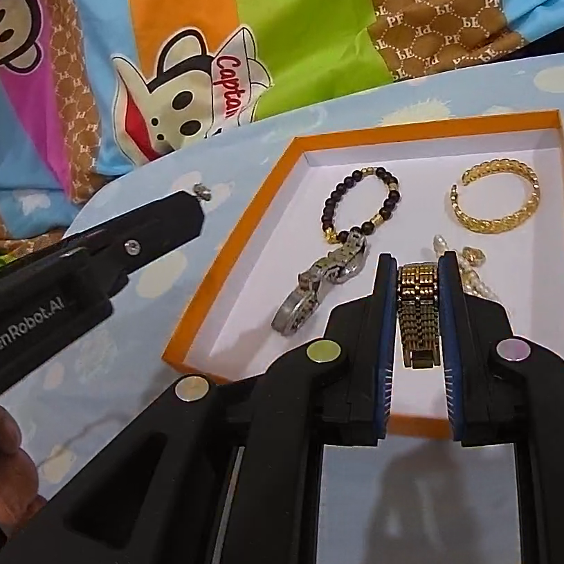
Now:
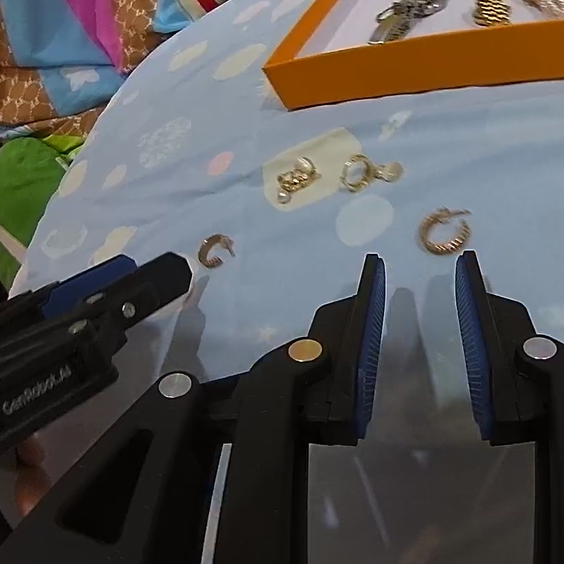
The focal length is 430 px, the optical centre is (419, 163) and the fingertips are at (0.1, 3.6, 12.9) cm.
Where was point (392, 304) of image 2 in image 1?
out of view
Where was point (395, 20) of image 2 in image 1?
[301, 298]
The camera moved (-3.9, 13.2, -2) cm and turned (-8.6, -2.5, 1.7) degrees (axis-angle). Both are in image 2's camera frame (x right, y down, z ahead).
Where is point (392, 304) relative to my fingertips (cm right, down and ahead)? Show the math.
Match in image 1: out of view, so can't triangulate
Estimated depth ≈ 14.0 cm
Right of the camera ≈ -0.9 cm
Down from the camera ≈ 4.8 cm
Offset = (right, down, depth) - fingertips = (-0.9, 4.8, 14.0) - (0.1, 3.6, 12.9) = (-1.0, 1.2, 1.1) cm
Is that point where the fingertips would close? maybe
